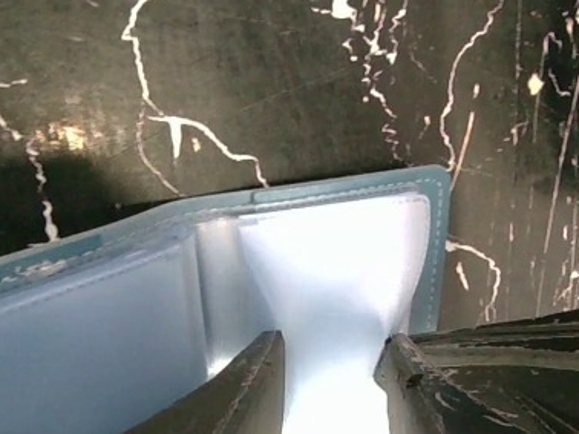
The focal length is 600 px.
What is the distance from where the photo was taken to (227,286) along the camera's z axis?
0.461 ft

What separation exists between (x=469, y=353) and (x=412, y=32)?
0.279 feet

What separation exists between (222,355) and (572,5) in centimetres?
15.4

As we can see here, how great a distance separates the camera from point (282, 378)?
5.73 inches

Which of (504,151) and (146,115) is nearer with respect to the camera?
(146,115)

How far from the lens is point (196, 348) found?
5.28 inches

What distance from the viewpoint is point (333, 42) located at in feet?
0.489

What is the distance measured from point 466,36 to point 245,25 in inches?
2.70

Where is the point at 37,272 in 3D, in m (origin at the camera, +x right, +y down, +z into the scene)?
(-0.047, 0.011, 0.116)

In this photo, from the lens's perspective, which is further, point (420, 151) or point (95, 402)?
point (420, 151)

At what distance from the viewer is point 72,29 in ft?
0.397

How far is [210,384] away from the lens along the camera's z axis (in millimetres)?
105

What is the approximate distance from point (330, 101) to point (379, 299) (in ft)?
0.180

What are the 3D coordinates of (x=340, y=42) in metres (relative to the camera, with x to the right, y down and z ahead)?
(0.013, -0.043, 0.150)

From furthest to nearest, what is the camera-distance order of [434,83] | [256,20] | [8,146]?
1. [434,83]
2. [256,20]
3. [8,146]

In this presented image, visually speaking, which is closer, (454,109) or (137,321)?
(137,321)

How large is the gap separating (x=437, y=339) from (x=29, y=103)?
0.111m

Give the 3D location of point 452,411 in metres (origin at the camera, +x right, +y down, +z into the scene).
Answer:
(0.026, 0.030, 0.090)

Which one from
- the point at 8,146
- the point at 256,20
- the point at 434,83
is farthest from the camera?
the point at 434,83

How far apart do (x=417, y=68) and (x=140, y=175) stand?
0.263ft

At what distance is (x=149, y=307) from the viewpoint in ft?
0.406

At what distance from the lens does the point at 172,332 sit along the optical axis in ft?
0.421

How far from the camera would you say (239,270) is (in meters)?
0.141
